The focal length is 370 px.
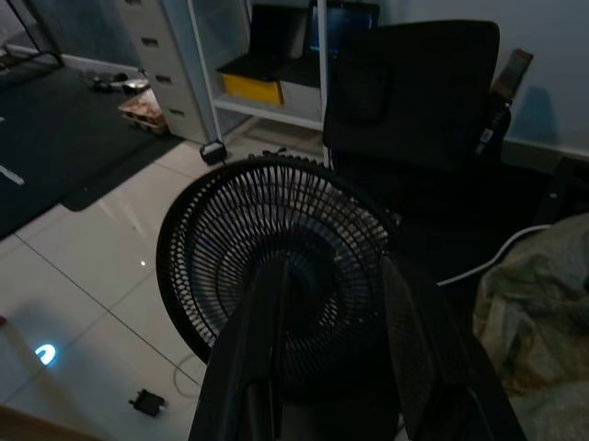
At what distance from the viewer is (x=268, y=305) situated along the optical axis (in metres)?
0.082

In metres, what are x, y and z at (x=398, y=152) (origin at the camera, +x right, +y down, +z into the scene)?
(0.265, -0.161, 0.965)

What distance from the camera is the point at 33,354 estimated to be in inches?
38.71

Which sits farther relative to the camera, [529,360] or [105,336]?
[105,336]

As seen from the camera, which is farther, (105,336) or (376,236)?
(105,336)

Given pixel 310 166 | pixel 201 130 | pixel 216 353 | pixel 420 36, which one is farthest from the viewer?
pixel 201 130

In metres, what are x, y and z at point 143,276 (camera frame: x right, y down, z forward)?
(-0.458, 0.182, 1.122)

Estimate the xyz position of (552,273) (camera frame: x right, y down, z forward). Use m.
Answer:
(0.312, 0.071, 0.456)

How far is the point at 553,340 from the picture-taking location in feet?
1.493

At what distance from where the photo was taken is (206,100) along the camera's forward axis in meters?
1.481

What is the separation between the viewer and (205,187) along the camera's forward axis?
1.378 feet

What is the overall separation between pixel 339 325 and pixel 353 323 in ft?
0.063

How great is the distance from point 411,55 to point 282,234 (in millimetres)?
694

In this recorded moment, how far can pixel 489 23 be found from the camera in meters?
0.806

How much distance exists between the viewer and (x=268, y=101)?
52.48 inches

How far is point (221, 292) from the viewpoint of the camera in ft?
1.593

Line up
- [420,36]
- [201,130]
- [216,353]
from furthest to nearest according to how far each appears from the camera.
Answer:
[201,130] > [420,36] > [216,353]

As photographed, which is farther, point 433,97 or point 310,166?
point 433,97

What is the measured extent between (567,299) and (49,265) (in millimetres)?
1364

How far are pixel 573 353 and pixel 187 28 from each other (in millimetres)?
1386

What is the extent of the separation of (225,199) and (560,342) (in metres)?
0.438

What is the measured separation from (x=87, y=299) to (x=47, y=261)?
27.1cm

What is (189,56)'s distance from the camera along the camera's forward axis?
1.356m
